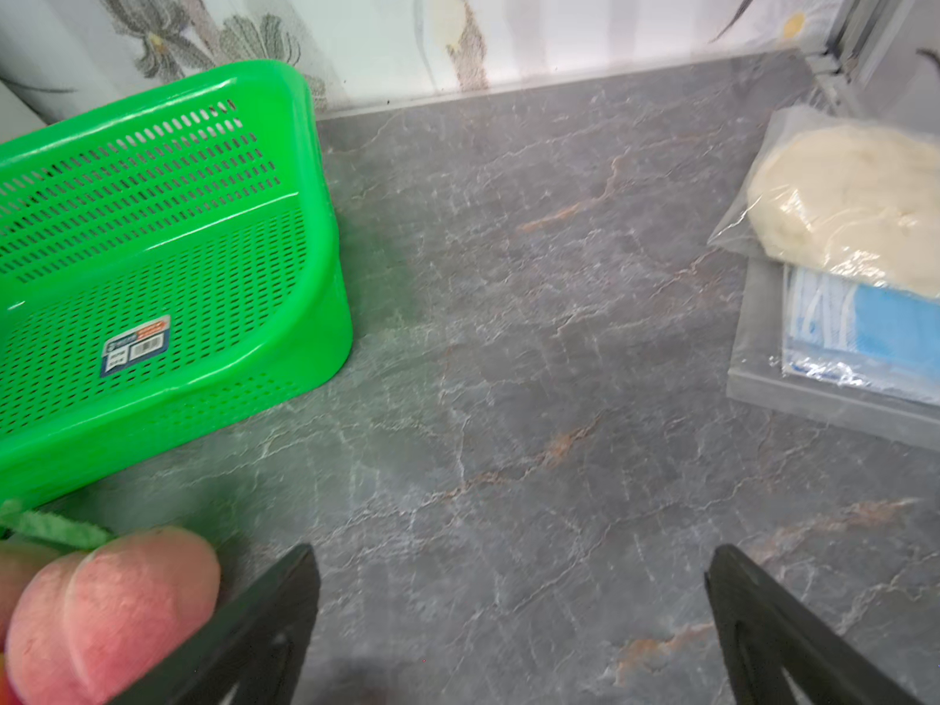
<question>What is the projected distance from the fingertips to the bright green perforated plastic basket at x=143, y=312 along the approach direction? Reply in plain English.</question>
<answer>Approximately 9.9 in.</answer>
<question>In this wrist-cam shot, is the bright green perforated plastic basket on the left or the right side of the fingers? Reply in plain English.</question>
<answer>My answer: left.</answer>
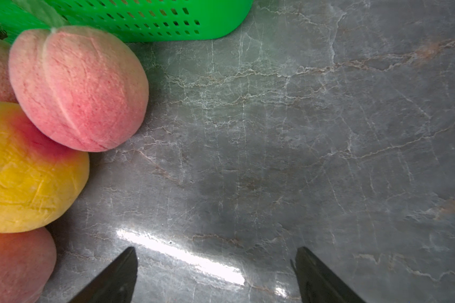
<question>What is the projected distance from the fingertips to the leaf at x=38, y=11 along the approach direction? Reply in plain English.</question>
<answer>Approximately 2.2 in.</answer>
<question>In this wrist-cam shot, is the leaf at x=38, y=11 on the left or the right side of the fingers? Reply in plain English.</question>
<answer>My answer: left.</answer>
